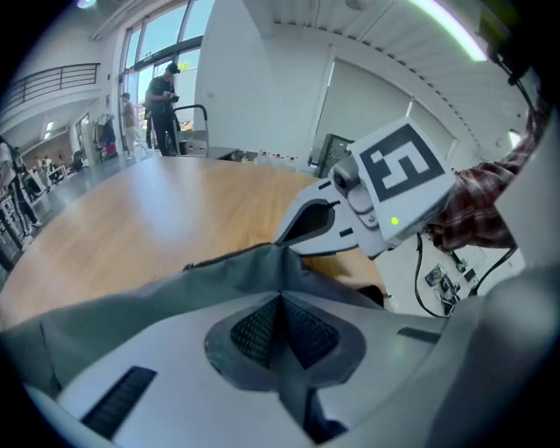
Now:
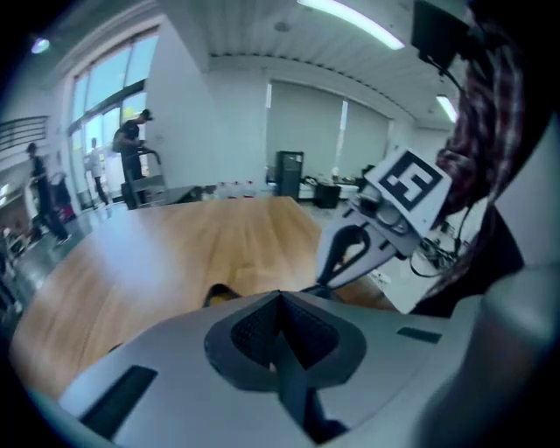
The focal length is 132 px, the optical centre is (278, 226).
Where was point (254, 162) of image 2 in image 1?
[301, 139]
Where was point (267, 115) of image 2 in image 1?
[325, 93]
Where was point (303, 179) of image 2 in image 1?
hidden
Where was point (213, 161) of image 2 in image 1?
[260, 128]
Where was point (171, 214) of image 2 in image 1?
[204, 167]
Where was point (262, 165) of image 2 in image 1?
[308, 144]
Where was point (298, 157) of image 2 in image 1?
[348, 146]
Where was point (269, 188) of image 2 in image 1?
[309, 170]
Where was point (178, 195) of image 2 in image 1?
[219, 154]
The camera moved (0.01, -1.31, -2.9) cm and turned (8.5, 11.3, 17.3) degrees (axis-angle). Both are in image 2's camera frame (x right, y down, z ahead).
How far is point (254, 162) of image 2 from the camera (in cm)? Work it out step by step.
In image 1: (301, 139)
Lens distortion: too large to triangulate
Depth by eye ~ 240.1 cm
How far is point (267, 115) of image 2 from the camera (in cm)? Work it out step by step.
In image 1: (325, 93)
Lens distortion: too large to triangulate
Depth by eye ~ 209.0 cm
